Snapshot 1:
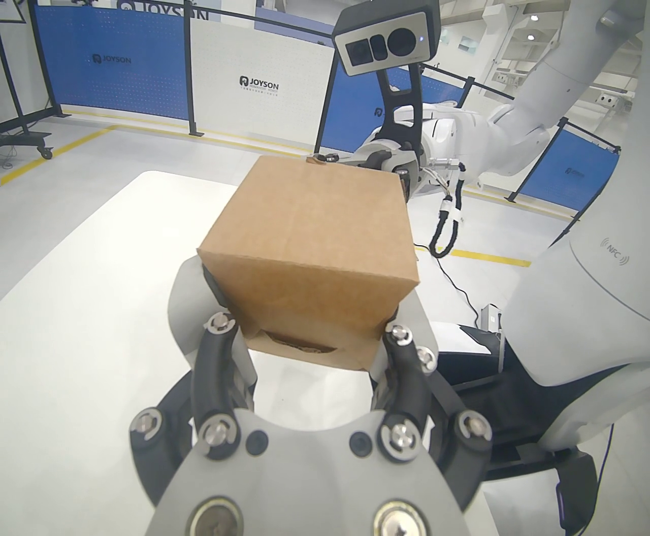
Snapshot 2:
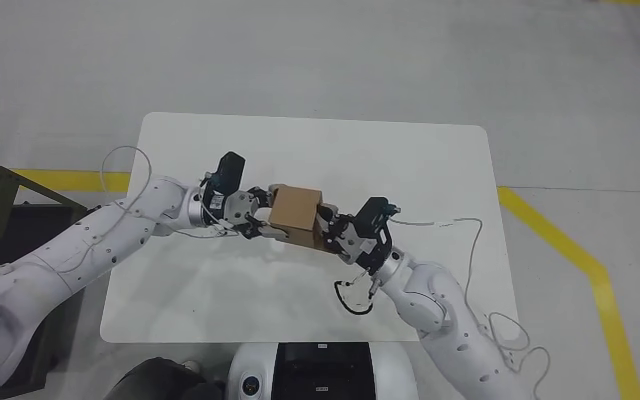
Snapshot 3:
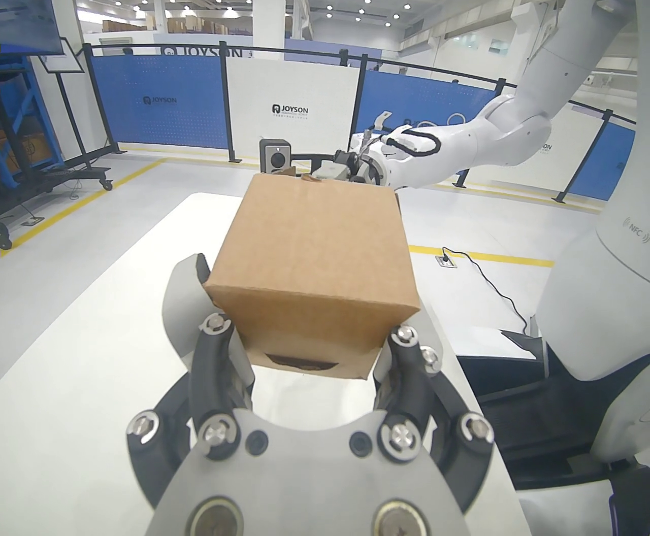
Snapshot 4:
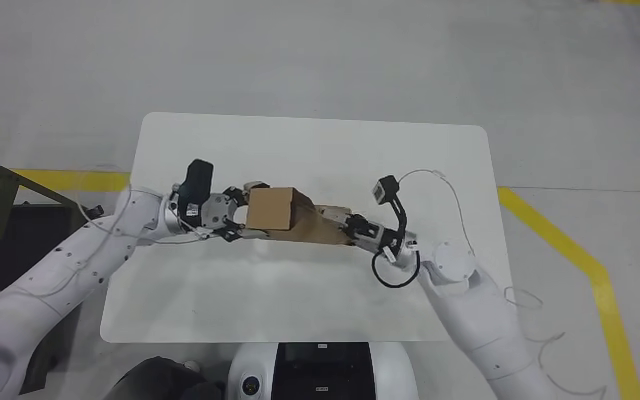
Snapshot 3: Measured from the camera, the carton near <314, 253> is 91 mm away.
